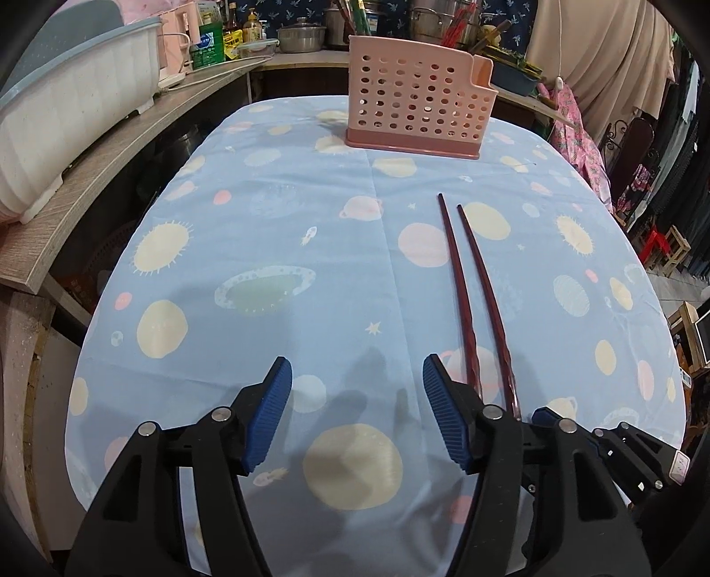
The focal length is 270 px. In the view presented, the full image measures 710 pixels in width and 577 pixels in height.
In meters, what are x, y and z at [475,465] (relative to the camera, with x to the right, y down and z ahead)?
(0.035, 0.052, 0.062)

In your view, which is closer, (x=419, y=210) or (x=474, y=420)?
(x=474, y=420)

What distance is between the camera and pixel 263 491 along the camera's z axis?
0.113 metres

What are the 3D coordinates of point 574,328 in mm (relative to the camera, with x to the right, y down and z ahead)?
(190, 36, 179)

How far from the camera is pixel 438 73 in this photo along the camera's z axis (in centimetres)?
22.4

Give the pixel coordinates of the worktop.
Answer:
(266,249)

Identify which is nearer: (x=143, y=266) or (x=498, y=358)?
(x=498, y=358)

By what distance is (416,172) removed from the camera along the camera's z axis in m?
0.279

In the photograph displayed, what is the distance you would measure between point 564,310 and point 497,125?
1.443 feet

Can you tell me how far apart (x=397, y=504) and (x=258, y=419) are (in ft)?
0.334

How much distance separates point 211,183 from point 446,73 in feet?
0.954

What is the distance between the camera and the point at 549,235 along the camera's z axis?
24.2cm

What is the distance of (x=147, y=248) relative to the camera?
204mm

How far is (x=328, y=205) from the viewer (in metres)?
0.240

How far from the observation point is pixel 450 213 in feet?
0.799

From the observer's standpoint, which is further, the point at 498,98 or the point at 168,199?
the point at 498,98

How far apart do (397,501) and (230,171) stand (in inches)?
13.42

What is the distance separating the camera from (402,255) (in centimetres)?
21.1
